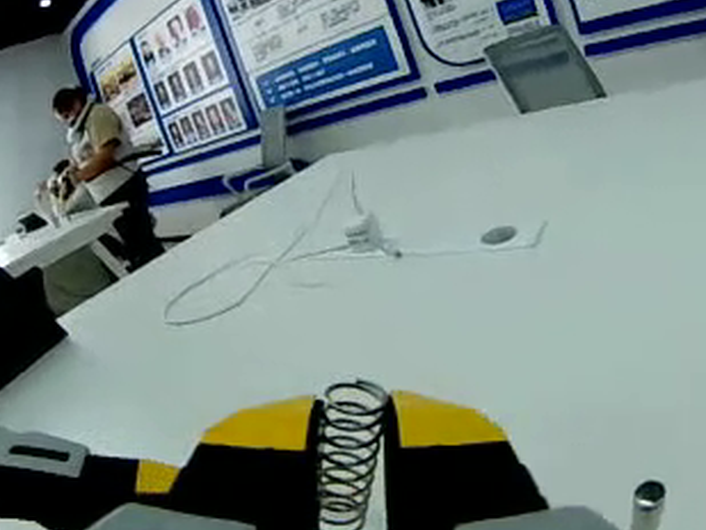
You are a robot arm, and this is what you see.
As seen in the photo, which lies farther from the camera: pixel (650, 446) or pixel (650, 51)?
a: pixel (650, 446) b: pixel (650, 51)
b
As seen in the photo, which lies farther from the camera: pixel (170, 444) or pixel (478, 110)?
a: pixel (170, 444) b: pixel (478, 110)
b
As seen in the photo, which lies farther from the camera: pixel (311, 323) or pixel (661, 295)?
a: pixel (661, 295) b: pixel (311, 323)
b
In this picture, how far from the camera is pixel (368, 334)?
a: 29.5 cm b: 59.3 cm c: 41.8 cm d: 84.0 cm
c
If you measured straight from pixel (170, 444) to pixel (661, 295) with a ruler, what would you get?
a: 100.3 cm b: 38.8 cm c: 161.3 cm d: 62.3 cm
b
